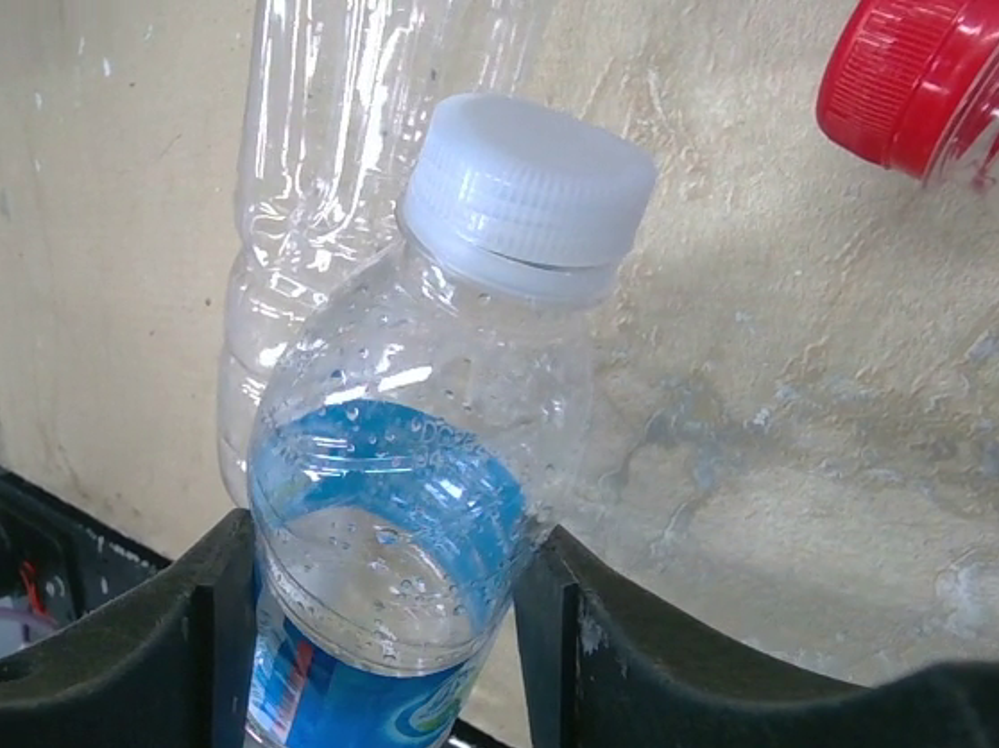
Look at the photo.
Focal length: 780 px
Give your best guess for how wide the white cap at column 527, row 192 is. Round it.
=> 1 inch
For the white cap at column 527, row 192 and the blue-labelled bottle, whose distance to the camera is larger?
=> the blue-labelled bottle
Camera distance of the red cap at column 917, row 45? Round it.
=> 4 inches
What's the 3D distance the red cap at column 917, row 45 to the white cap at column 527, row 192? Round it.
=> 2 inches
